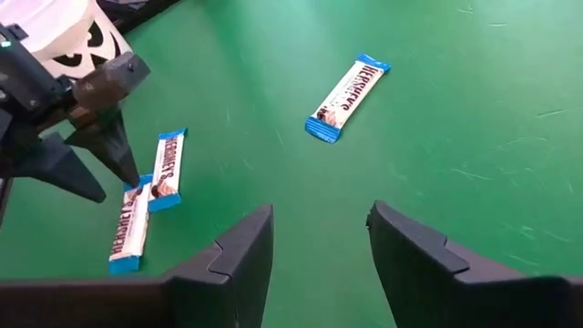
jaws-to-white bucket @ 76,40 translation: Left by 11.5 in, up by 2.8 in, forward by 12.0 in.
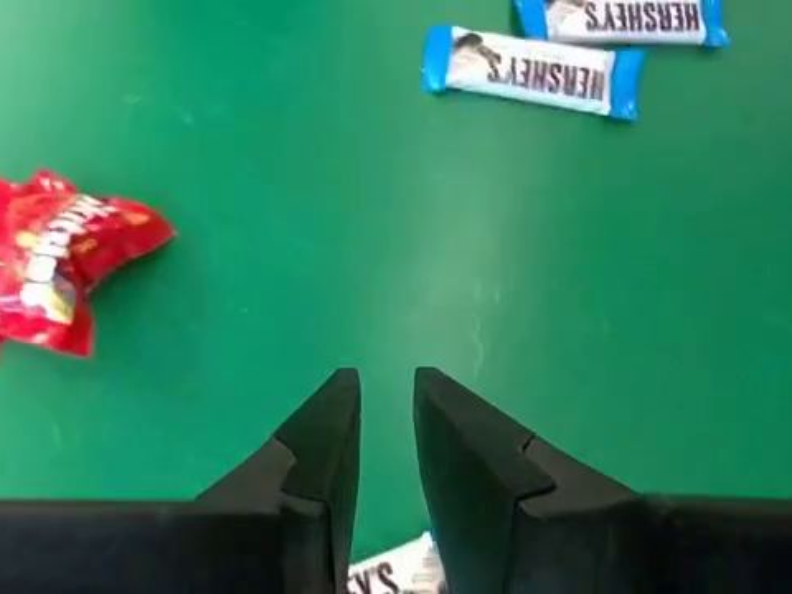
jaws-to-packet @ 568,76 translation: Right by 3.4 in, up by 2.7 in, forward by 6.1 in.
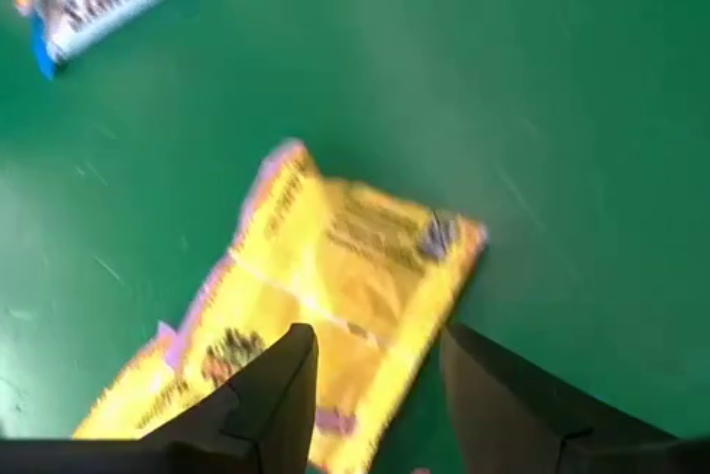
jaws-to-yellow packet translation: Left by 0.3 in, up by 0.4 in, forward by 1.2 in.
